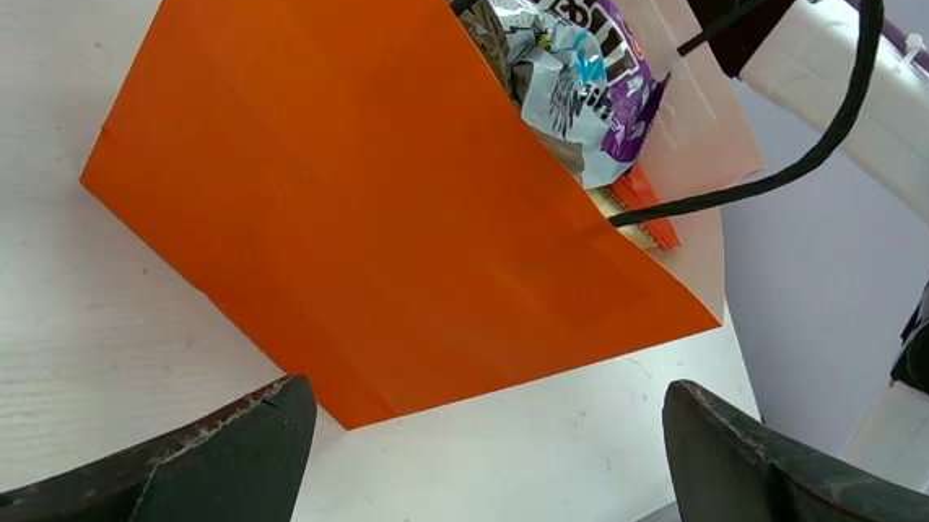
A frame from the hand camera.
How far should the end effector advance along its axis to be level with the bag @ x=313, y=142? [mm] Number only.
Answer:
115
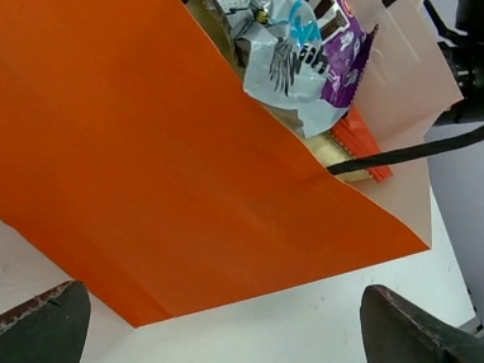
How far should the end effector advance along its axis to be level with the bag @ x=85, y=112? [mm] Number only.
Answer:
97
